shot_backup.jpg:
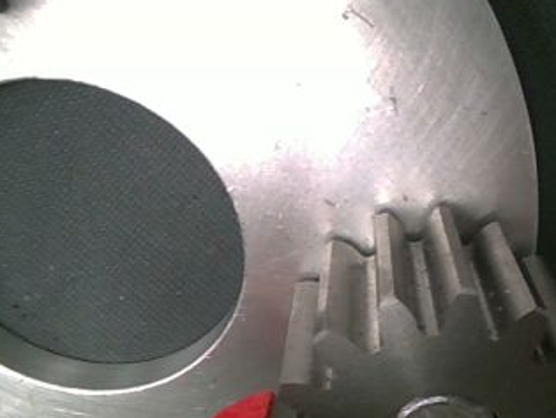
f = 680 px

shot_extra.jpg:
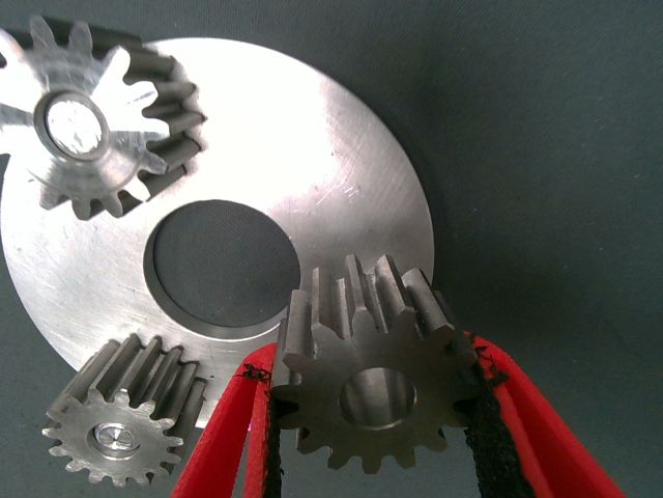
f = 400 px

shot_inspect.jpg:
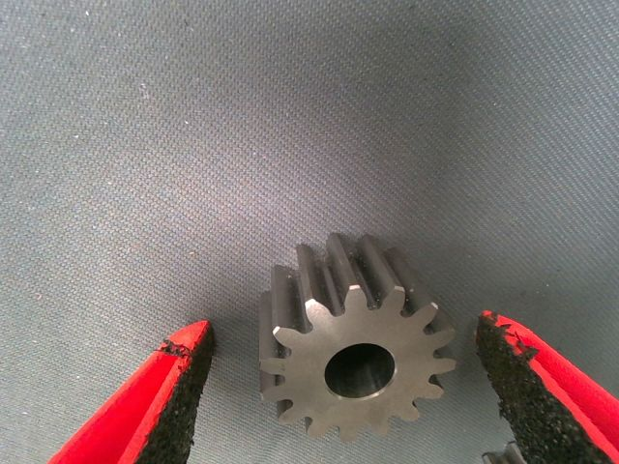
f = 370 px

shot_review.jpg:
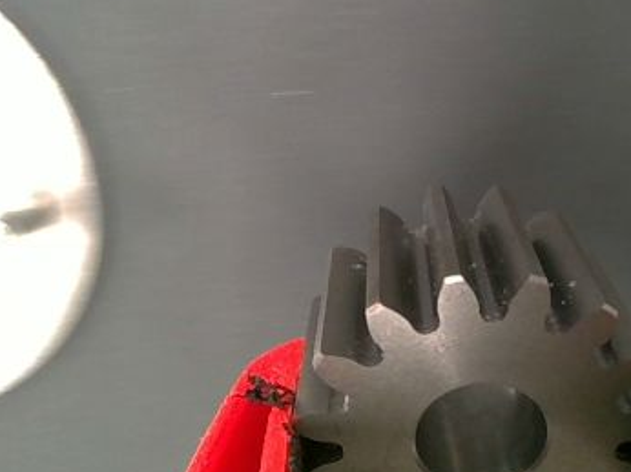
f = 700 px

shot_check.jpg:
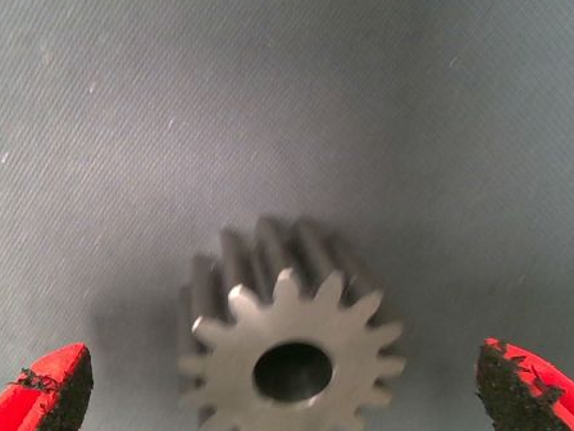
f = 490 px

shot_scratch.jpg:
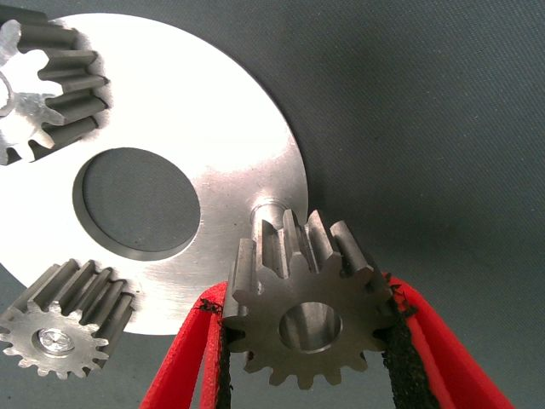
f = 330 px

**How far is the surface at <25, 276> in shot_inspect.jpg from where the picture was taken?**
8.7 cm.

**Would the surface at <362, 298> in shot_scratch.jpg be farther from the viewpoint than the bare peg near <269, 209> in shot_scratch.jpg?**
No.

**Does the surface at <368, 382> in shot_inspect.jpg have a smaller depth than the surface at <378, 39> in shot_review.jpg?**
Yes.

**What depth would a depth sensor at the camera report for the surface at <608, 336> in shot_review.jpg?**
7.2 cm.

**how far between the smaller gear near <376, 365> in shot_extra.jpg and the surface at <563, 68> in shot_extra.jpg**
10.5 cm.

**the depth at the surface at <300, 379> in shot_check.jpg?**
9.1 cm.

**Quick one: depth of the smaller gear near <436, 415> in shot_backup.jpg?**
7.8 cm.

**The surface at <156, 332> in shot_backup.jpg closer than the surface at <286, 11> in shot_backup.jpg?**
No.

